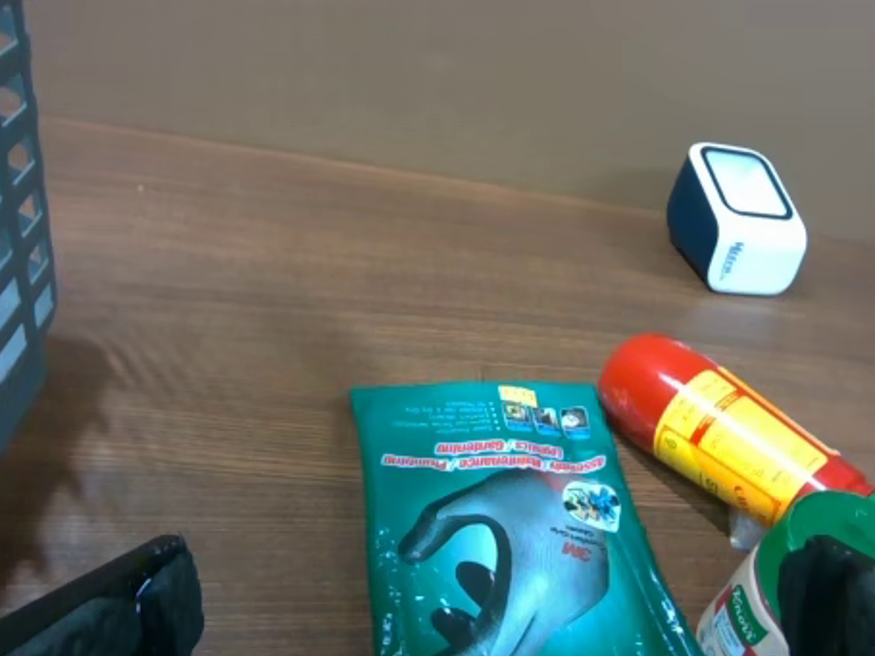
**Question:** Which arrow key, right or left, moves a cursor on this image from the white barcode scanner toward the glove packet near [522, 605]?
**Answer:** left

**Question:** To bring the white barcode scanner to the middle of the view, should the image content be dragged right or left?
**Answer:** left

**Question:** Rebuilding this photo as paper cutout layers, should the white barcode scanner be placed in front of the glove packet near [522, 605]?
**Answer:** no

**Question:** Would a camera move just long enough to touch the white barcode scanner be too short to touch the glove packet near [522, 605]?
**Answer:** no

